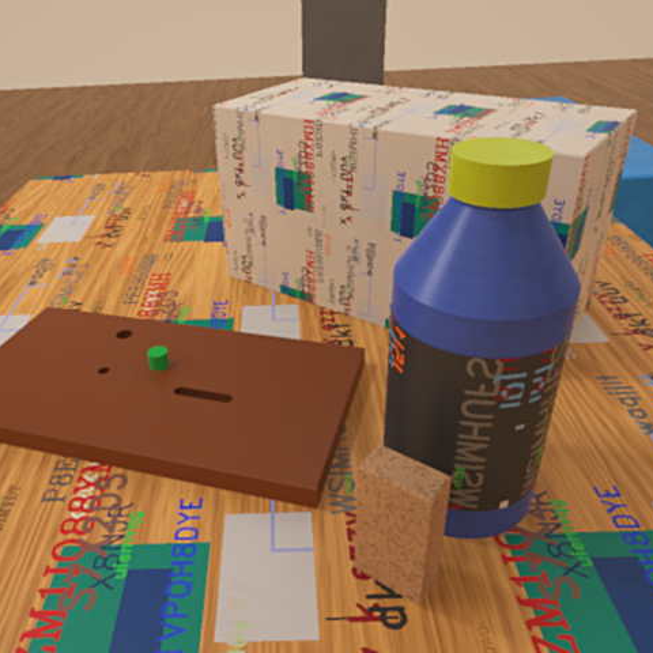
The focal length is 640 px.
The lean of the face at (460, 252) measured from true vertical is 32 degrees.
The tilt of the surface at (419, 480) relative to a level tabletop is 0 degrees.
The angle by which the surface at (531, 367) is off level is 90 degrees.
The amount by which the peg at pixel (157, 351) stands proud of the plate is 0.9 centimetres.
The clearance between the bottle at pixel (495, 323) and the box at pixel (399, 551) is 1.8 centimetres.
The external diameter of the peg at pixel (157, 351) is 1.0 centimetres.
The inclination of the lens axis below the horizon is 32 degrees.
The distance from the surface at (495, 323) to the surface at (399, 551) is 8.3 centimetres.
